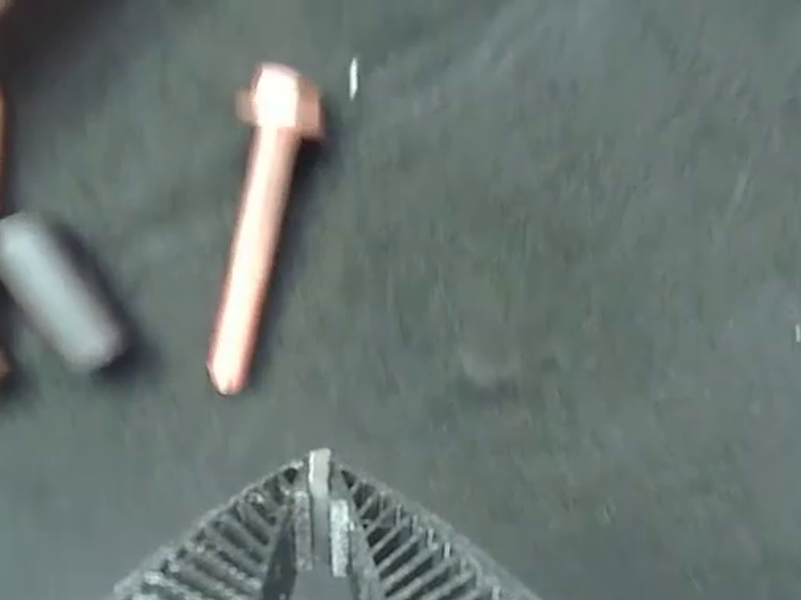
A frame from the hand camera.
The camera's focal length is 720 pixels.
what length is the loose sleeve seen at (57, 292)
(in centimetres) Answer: About 4 cm
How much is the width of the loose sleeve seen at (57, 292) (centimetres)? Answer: About 2 cm
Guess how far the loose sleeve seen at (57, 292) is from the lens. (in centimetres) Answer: About 17 cm
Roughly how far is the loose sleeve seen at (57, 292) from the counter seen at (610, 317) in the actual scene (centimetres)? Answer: About 13 cm
